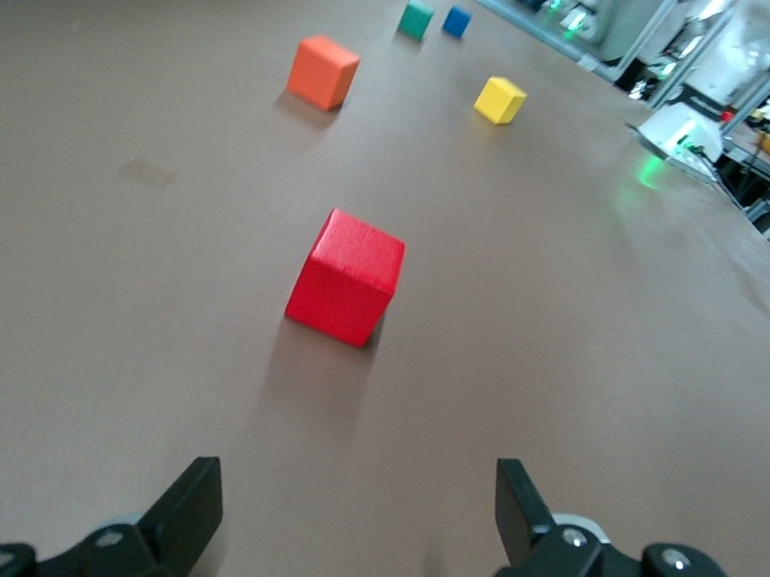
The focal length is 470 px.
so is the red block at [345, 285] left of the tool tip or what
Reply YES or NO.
YES

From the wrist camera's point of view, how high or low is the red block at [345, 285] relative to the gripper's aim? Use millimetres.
up: 59

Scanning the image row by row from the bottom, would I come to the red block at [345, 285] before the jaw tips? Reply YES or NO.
NO

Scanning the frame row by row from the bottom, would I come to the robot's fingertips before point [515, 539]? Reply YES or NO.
NO

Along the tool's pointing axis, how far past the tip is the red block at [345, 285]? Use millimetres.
86

